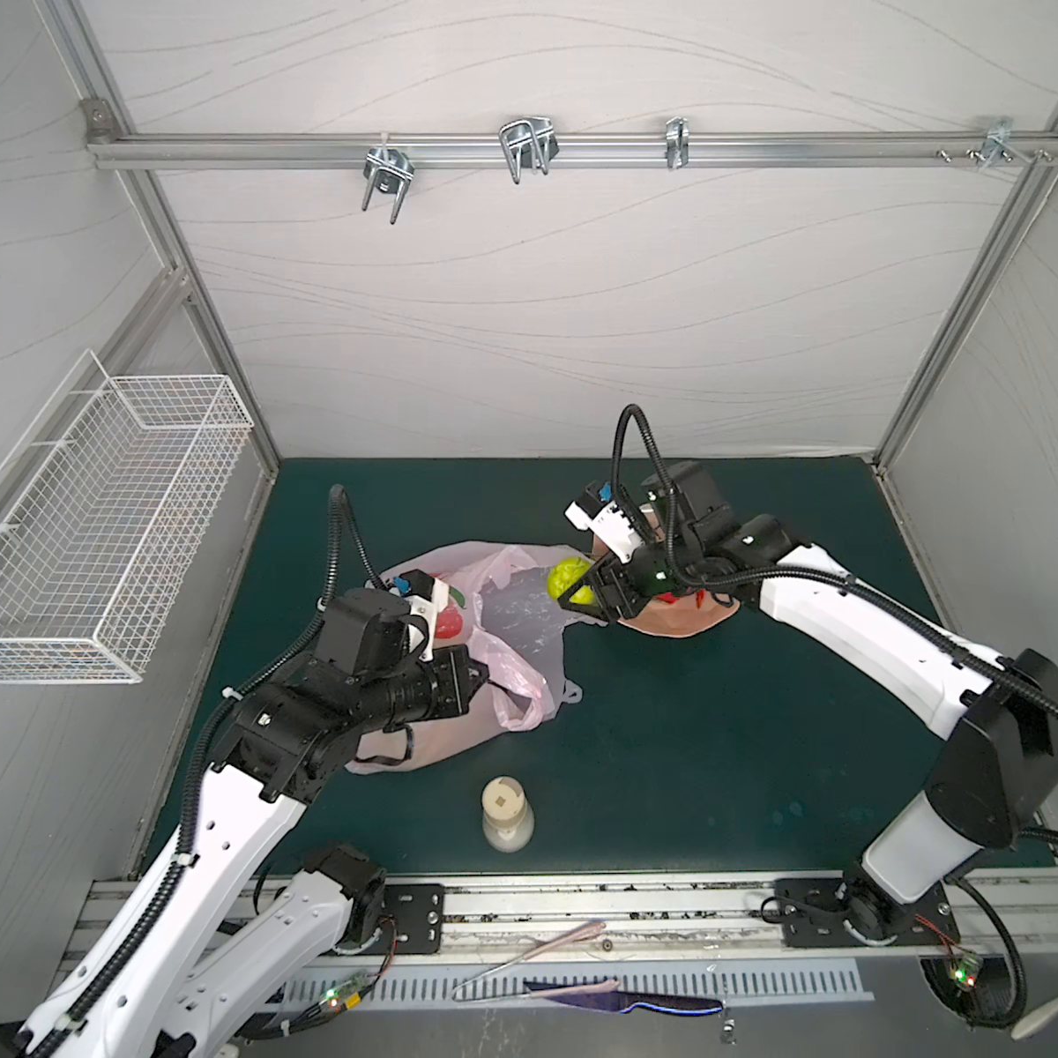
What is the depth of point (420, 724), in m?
0.629
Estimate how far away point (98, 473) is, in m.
0.755
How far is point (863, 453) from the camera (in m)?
1.285
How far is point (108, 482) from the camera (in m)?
0.772
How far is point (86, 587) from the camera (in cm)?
68.0
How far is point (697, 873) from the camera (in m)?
0.790
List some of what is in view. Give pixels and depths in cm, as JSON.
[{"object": "white wire basket", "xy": [72, 555], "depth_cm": 70.3}, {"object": "small beige bottle", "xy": [508, 825], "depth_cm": 74.6}]
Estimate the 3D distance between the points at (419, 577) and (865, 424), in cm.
96.0
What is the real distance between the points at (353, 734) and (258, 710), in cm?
7.2
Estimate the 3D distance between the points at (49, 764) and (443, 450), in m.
0.750
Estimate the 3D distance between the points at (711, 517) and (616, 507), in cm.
12.0
